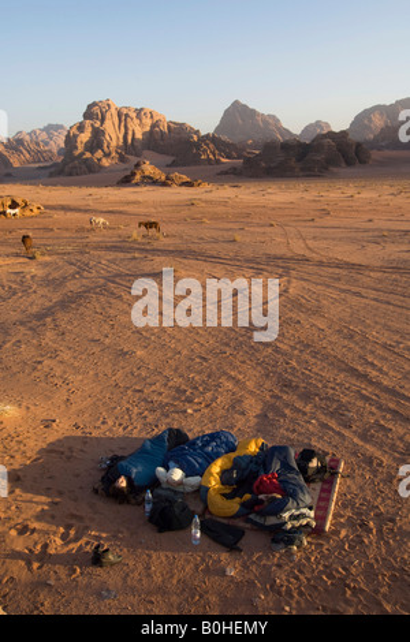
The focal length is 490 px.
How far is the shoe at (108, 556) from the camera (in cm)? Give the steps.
Edges: (91, 557), (121, 557)
Physical span across the view ~ 25.9 cm
Span in pixels = 121 - 91 = 30 px
Depth = focal length * physical span / span in pixels = 490 * 25.9 / 30 = 423.0 cm
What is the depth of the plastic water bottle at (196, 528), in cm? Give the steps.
Edges: (196, 514), (196, 545)
Physical span across the view ~ 28.1 cm
Span in pixels = 545 - 514 = 31 px
Depth = focal length * physical span / span in pixels = 490 * 28.1 / 31 = 444.2 cm
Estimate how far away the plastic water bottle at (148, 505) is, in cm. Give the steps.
Edges: (149, 489), (147, 517)
Physical span across the view ~ 27.8 cm
Span in pixels = sqrt((149 - 147)**2 + (517 - 489)**2) = 28 px
Depth = focal length * physical span / span in pixels = 490 * 27.8 / 28 = 486.5 cm
